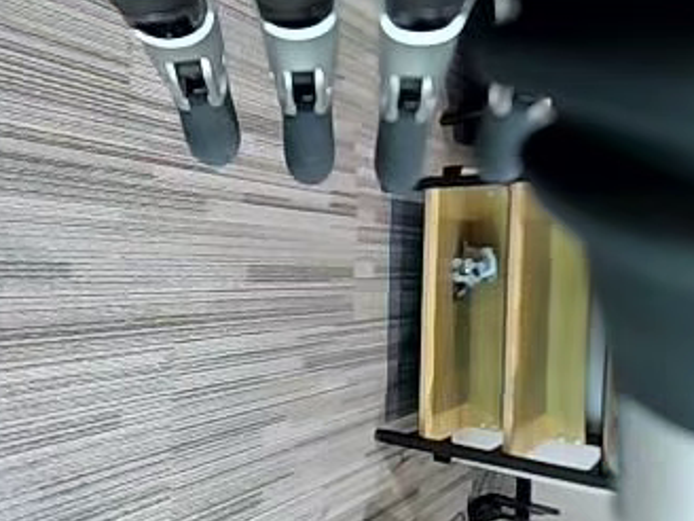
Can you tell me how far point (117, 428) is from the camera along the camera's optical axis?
87.6 centimetres

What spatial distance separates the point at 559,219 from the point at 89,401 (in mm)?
857

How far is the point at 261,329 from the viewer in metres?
1.084

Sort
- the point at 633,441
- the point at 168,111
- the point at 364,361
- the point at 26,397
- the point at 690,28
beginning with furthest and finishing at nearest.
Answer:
the point at 364,361 → the point at 168,111 → the point at 26,397 → the point at 633,441 → the point at 690,28

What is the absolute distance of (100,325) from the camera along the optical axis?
849mm

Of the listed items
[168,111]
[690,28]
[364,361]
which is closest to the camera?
[690,28]

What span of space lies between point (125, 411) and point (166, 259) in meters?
0.204

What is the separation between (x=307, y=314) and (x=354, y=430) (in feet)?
0.966

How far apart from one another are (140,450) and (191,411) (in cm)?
9.0

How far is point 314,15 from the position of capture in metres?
0.138

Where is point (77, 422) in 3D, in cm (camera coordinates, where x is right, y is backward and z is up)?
(-32.2, -83.0, -19.5)

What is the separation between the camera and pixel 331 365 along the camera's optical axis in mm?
1246

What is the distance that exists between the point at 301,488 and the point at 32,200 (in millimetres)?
686

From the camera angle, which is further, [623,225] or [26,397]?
[26,397]

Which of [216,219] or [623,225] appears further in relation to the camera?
[216,219]

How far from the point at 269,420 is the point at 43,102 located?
593 mm

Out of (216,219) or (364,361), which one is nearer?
(216,219)

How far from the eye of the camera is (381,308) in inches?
54.87

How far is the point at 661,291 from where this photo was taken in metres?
0.067

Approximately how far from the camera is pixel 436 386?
137.4 centimetres

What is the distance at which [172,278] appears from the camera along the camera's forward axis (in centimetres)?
93.7

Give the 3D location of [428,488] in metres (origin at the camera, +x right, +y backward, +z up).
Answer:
(0.199, -1.605, -0.559)

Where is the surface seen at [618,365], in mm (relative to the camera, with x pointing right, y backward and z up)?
(34, -81, -13)
